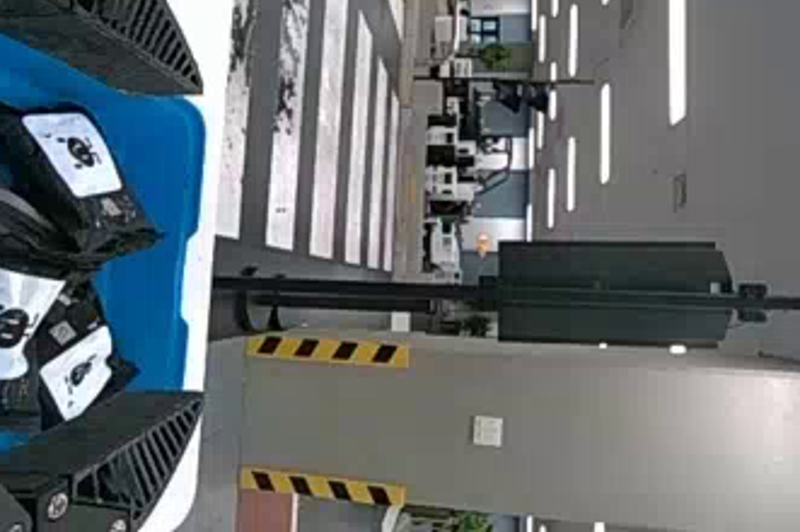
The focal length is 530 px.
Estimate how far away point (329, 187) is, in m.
3.893
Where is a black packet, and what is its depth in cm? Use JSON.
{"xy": [49, 148], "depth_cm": 36.8}
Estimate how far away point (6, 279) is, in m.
0.316
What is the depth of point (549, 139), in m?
7.741
